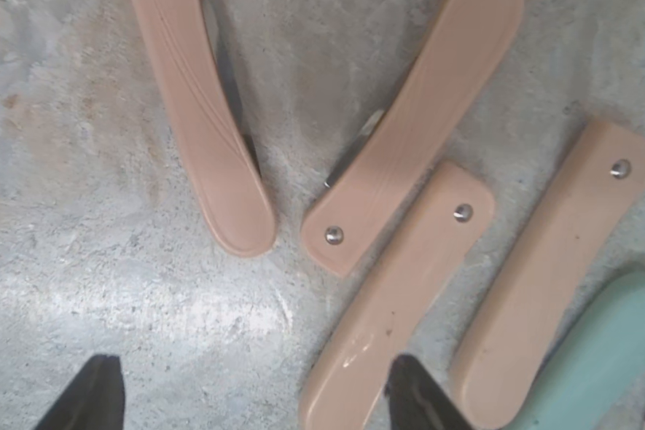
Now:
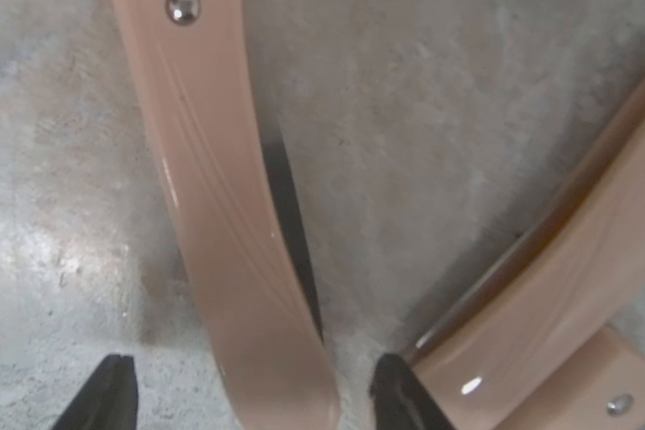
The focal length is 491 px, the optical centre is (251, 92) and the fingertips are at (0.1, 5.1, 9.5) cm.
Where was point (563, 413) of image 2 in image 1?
[421, 222]
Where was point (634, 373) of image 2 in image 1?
[468, 189]
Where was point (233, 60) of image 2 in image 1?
out of view
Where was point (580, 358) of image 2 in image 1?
[430, 181]
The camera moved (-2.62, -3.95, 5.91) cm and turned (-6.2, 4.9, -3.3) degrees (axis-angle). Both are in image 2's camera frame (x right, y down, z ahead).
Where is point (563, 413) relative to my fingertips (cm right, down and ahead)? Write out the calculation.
Match in image 1: (421, 222)
Lens distortion: small
Without the rotation = (421, 222) rotated by (6.2, -4.9, 3.3) degrees = (366, 172)
Disparity in y = 172 − 413 = -241 px
Pixels from centre = 172 − 92 = 80 px
Depth = (focal length × move down − pixels from centre × move ahead) / disparity = (491 × (-3.95) − 80 × 5.91) / (-241) = (-1939.45 − 472.8) / (-241) = -2412.25 / (-241) = 10.0 cm
Right of the camera ≈ 6.4 cm
Down from the camera ≈ 6.1 cm
From the fingertips = (right, down, depth) − fingertips = (6.4, 6.1, 10.0) − (0.1, 5.1, 9.5) = (6.3, 1.0, 0.5) cm
Would the fingertips close on that exact spot? no
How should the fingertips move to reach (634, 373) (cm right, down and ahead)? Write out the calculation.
Match in image 1: (468, 189)
Lens distortion: small
Without the rotation = (468, 189) rotated by (6.2, -4.9, 3.3) degrees = (412, 143)
Disparity in y = 143 − 373 = -230 px
Pixels from centre = 143 − 92 = 51 px
Depth = (focal length × move down − pixels from centre × move ahead) / disparity = (491 × (-3.95) − 51 × 5.91) / (-230) = (-1939.45 − 301.41) / (-230) = -2240.86 / (-230) = 9.7 cm
Right of the camera ≈ 7.7 cm
Down from the camera ≈ 5.2 cm
From the fingertips = (right, down, depth) − fingertips = (7.7, 5.2, 9.7) − (0.1, 5.1, 9.5) = (7.6, 0.1, 0.2) cm
Would the fingertips close on that exact spot? no
